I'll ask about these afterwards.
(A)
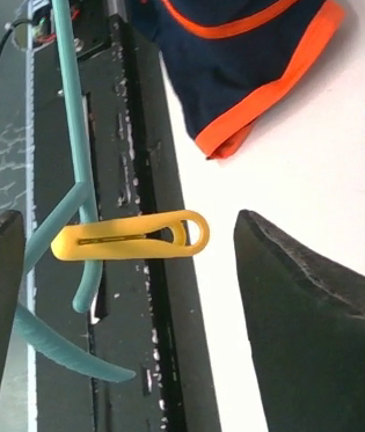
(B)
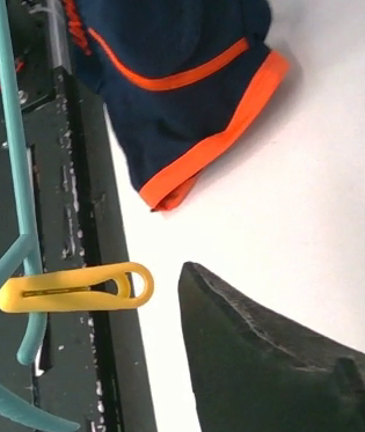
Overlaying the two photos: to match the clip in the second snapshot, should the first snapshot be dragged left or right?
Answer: left
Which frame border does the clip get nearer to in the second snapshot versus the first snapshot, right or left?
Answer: left
